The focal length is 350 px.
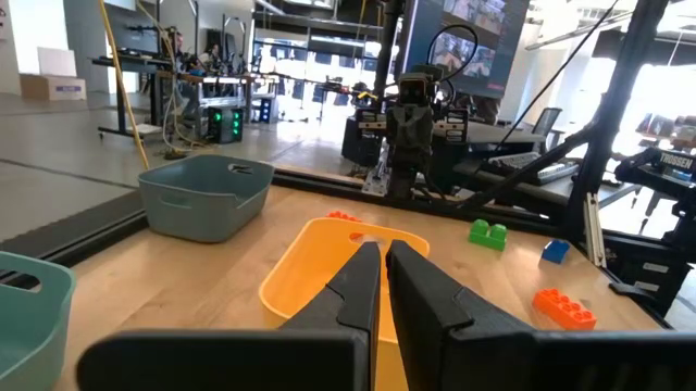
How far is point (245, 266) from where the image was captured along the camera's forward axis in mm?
454

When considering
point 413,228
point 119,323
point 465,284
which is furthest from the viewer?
point 413,228

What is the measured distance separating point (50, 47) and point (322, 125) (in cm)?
386.2

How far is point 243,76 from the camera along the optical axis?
4748 millimetres

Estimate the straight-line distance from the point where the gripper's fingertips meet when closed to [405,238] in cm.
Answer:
32.8

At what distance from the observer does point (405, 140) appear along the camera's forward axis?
1.825 ft

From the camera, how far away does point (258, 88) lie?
5.167 m

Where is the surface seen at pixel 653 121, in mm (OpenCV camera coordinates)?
(3135, -809, 3616)

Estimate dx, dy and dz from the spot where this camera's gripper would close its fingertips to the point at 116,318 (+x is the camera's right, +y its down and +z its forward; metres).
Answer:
(-0.233, 0.095, 0.222)

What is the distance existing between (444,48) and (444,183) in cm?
45.6

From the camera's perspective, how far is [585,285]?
0.551 m

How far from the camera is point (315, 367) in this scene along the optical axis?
36 mm

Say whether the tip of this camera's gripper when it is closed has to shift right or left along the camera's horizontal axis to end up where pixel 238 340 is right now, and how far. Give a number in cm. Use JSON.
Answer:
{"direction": "left", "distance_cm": 2.1}

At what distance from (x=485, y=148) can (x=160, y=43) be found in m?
4.152

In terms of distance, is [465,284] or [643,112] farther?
[643,112]

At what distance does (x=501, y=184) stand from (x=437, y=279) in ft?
2.354

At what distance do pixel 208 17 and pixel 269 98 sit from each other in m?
1.275

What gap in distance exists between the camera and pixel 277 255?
0.494 meters

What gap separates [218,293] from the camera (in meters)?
0.392

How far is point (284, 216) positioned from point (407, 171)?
0.282 metres

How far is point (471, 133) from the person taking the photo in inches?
44.64

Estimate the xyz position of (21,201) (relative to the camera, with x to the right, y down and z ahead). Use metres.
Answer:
(-2.157, 0.016, 2.283)

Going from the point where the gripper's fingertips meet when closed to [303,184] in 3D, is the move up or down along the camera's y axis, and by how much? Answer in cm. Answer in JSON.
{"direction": "up", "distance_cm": 5.2}

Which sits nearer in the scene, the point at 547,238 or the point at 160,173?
the point at 160,173

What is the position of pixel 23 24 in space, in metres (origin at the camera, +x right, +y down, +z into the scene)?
(-4.250, -2.269, 4.545)

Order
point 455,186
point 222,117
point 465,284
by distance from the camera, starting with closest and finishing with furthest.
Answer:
1. point 465,284
2. point 455,186
3. point 222,117

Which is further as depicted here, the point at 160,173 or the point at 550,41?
the point at 550,41
